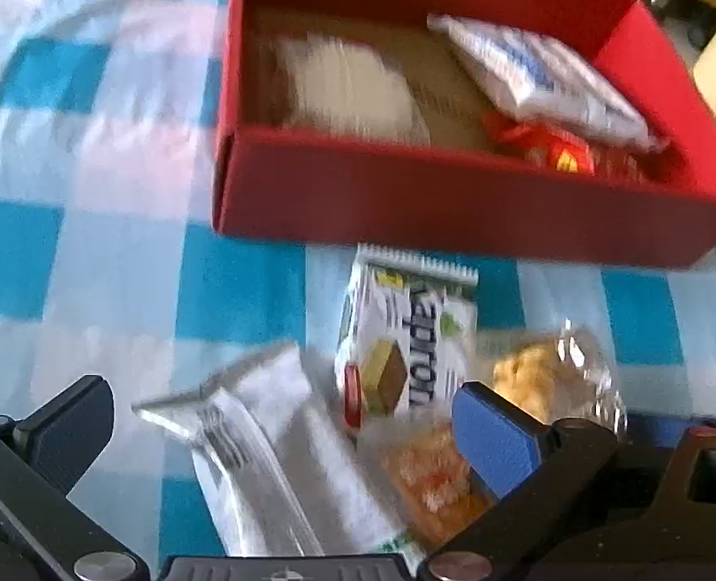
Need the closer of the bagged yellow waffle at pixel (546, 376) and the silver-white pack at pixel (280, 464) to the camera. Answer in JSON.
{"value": "silver-white pack"}
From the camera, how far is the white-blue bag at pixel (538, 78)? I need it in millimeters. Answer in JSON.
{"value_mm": 284}
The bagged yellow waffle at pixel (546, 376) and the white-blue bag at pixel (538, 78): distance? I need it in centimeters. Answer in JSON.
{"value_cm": 15.1}
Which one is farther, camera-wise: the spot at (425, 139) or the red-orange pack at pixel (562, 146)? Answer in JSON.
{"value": "red-orange pack at pixel (562, 146)"}
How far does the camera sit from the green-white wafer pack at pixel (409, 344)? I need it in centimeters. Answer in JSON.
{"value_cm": 24.8}
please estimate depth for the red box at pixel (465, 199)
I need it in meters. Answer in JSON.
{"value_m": 0.251}
